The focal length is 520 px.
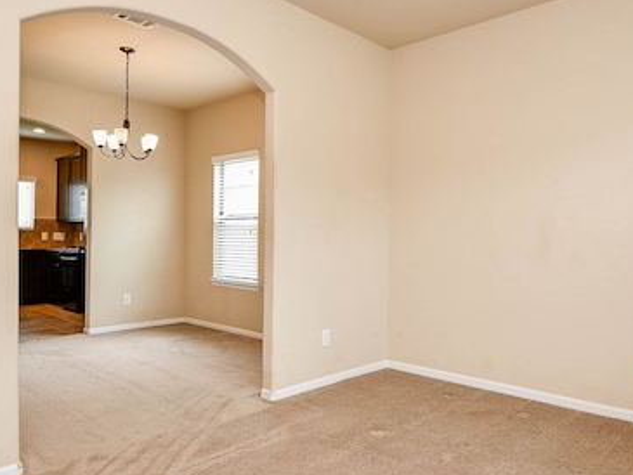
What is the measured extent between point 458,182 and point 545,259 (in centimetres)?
93

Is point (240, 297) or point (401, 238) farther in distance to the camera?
point (240, 297)

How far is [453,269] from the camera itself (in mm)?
4198

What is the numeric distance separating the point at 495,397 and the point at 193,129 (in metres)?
5.08

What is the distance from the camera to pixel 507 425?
3.20m

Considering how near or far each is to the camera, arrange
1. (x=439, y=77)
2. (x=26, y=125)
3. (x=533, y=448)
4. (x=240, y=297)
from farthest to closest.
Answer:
(x=26, y=125)
(x=240, y=297)
(x=439, y=77)
(x=533, y=448)

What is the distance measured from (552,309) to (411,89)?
2.21 metres

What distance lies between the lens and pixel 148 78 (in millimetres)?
5660

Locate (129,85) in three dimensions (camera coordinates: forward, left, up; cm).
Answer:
(598, 210, 172)

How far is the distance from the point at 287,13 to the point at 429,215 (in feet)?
6.45

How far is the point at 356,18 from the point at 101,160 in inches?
148

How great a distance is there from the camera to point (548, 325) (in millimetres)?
3629

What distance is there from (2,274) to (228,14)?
6.78 ft

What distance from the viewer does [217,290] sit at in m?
6.58

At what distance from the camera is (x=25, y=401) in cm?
377

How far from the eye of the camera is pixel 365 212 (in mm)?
4450

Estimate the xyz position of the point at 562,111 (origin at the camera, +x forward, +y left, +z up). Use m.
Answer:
(3.56, -1.75, 0.89)

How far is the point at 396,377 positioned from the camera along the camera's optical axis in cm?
436

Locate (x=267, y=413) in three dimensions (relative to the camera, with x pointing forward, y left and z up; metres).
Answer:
(3.47, 0.31, -1.16)

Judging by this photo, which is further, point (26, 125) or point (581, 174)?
point (26, 125)

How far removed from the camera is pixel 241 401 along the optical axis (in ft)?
12.2

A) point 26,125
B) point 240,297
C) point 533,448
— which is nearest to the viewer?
point 533,448

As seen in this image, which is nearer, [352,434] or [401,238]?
[352,434]
